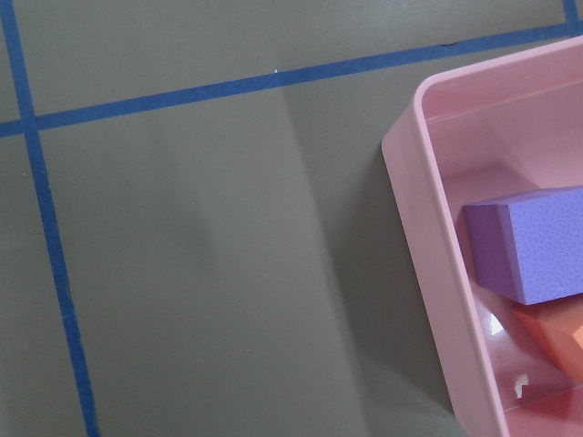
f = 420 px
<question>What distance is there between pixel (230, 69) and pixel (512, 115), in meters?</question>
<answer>approx 0.207 m</answer>
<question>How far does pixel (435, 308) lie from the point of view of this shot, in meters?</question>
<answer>It's roughly 0.278 m from the lens.</answer>
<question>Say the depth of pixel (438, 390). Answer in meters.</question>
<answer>0.314 m, roughly.</answer>
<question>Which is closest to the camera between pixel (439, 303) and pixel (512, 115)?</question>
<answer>Should be pixel (439, 303).</answer>
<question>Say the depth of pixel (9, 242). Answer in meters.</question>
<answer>0.298 m or so.</answer>
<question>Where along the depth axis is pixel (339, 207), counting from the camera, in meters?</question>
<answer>0.307 m from the camera.</answer>
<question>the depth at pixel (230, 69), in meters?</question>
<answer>Roughly 0.301 m from the viewpoint.</answer>
